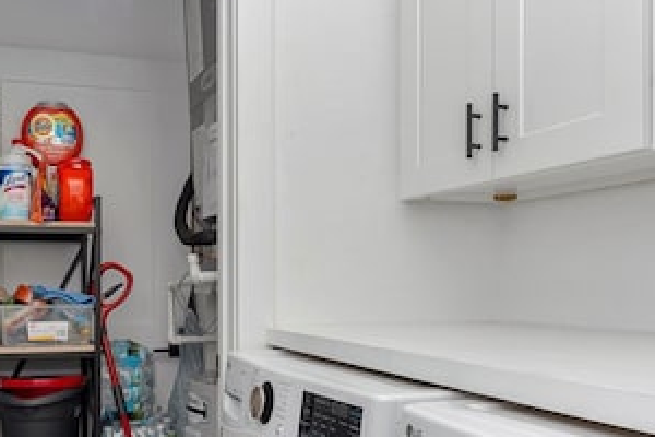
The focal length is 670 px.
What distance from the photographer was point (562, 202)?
1.71 metres

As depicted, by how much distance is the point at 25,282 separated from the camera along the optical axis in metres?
2.33

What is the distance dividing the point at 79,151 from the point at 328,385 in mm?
1669

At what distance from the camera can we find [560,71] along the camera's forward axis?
4.36 feet

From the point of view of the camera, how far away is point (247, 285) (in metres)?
1.53

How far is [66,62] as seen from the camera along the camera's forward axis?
8.24 ft

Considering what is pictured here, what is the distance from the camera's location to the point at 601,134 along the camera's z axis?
1233 mm

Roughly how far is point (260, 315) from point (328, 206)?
32 cm

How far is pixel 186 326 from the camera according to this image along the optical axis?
2.33 meters

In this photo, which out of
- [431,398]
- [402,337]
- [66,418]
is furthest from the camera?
[66,418]

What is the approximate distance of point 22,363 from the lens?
88.6 inches

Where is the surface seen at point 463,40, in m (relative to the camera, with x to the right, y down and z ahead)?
(0.27, -0.37, 1.55)

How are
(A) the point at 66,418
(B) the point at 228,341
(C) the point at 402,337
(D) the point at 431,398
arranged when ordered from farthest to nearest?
(A) the point at 66,418, (B) the point at 228,341, (C) the point at 402,337, (D) the point at 431,398

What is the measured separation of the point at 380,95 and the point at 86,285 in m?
1.20

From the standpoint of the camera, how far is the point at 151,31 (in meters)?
2.70

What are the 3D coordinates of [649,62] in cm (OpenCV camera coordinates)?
(47, -23, 117)

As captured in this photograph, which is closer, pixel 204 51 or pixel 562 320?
pixel 562 320

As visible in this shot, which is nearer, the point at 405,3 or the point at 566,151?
the point at 566,151

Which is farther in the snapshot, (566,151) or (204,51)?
(204,51)

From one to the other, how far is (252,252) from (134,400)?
1037 mm

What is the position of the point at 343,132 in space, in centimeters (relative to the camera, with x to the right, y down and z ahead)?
(3, -20, 169)

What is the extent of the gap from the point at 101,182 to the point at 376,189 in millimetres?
1277

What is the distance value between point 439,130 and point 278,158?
1.19 ft
